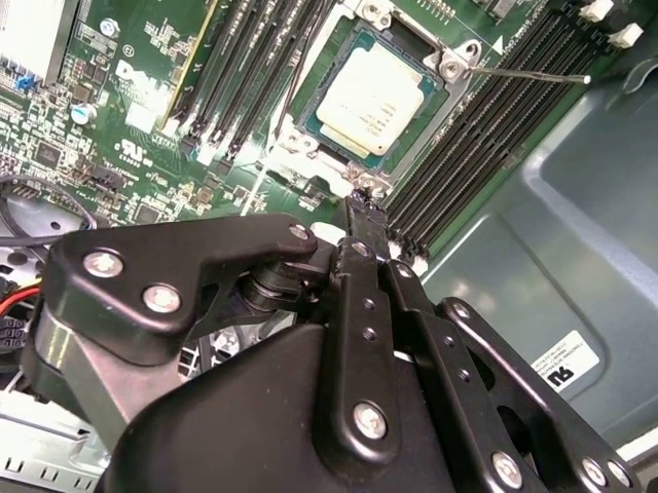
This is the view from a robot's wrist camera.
Measured from the camera, pixel 393,101 is 20 centimeters away.
As for pixel 187,152 and pixel 302,417, the farther away is pixel 187,152.
In this image, the depth of pixel 365,114 is roughly 20 centimeters.
